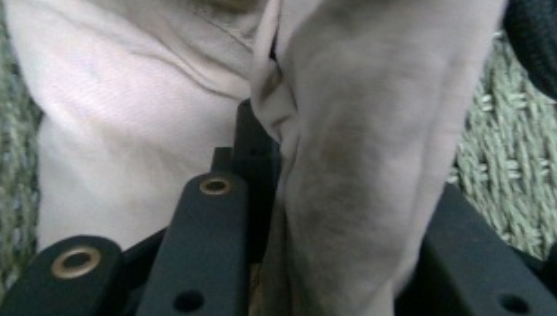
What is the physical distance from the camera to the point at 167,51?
104 millimetres

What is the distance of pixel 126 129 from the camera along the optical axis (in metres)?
0.104

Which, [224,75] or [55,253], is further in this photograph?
[224,75]

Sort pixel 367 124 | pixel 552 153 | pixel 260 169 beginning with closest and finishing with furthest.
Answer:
1. pixel 367 124
2. pixel 260 169
3. pixel 552 153

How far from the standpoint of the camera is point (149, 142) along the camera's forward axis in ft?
0.346

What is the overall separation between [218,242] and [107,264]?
1.7 centimetres

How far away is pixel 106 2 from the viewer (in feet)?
0.331

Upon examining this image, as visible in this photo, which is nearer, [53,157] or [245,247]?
[245,247]

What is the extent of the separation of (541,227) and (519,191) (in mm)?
15

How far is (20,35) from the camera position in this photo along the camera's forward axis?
10.1 cm

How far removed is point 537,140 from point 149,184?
0.431ft

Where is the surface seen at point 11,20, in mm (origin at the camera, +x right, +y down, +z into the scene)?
(-70, -36, 100)

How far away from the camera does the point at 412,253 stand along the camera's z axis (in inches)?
2.63

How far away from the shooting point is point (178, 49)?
103 mm

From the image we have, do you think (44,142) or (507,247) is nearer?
(507,247)

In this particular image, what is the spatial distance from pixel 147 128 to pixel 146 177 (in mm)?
14

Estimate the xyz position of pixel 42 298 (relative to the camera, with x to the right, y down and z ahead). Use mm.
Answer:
(-33, 19, 55)

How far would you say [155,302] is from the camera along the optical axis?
5.4 centimetres

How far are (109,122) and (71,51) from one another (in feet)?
0.070

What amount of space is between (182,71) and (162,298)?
0.067m

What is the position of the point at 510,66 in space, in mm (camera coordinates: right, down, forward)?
(82, -32, 138)

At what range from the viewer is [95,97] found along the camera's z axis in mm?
103

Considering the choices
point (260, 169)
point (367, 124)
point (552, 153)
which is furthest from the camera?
point (552, 153)
